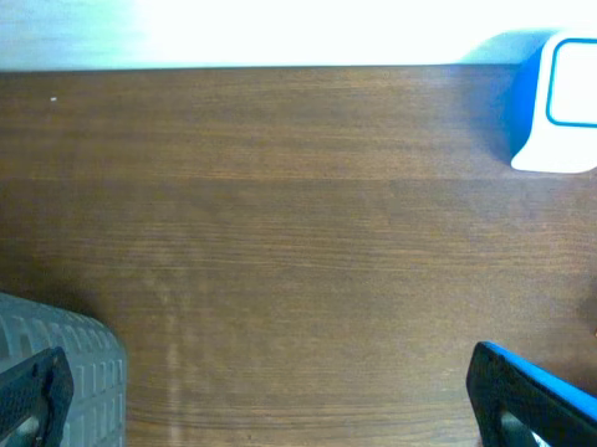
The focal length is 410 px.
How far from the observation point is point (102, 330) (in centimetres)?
38.9

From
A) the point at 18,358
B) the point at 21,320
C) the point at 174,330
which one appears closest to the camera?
the point at 18,358

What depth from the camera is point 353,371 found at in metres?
0.422

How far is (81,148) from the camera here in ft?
1.571

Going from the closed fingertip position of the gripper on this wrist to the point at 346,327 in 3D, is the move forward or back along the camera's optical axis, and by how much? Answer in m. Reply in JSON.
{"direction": "forward", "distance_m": 0.338}

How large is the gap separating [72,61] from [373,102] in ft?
1.258

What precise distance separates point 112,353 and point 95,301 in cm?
8.0

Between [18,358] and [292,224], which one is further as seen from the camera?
[292,224]

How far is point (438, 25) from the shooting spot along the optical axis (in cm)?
45.2

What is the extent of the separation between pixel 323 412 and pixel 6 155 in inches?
18.93

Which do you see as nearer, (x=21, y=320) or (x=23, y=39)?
(x=21, y=320)

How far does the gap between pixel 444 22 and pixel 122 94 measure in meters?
0.389

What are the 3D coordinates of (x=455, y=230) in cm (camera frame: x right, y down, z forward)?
(17.4, 0.8, 46.1)

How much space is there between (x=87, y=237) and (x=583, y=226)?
560 millimetres

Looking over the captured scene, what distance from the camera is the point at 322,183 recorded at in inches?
18.60

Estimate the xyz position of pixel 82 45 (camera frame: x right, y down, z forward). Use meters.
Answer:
(-0.261, -0.216, 0.469)

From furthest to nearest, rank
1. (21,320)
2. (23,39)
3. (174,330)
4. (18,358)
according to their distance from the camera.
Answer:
(23,39) → (174,330) → (21,320) → (18,358)

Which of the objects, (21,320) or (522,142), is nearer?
(21,320)

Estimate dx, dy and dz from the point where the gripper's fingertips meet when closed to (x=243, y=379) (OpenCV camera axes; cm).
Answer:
(-5.1, 12.9, 32.3)

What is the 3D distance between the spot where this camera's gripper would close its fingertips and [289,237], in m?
0.362

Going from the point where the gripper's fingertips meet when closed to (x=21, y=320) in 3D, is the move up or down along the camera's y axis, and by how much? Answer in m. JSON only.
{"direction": "down", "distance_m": 0.028}

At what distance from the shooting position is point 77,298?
435 mm

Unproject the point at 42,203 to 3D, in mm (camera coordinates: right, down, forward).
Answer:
(-306, -25, 461)

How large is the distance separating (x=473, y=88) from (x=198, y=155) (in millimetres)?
344

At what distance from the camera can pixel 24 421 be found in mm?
77

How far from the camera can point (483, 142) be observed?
1.601 ft

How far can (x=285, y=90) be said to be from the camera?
0.501 metres
